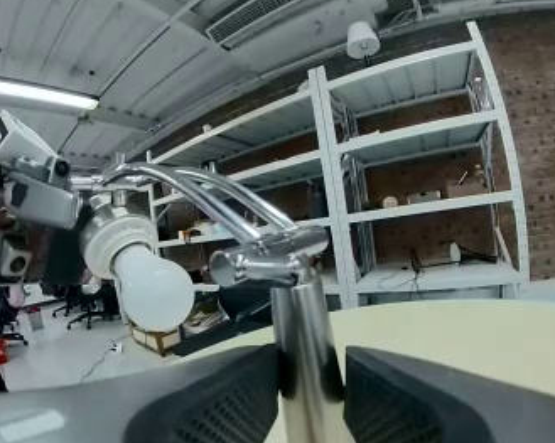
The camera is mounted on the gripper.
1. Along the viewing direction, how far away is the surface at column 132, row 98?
2.87 m
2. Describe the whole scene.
A gripper holds the chrome post of a lamp with curved metal arms and a white bulb, above a pale round tabletop. Behind it, tall white metal shelves holding a few small items stand against a brick wall. Office chairs are visible on the left, and a lit tube light hangs from the white ceiling.
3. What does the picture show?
A gripper is around the metal post of a lamp with a white bulb, in a room with white shelving and a brick wall.
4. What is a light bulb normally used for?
It is used to give light.
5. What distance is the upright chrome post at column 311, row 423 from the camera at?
0.10 m
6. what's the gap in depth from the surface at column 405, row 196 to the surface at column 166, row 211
0.93 m
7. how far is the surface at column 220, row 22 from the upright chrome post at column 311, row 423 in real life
2.32 m
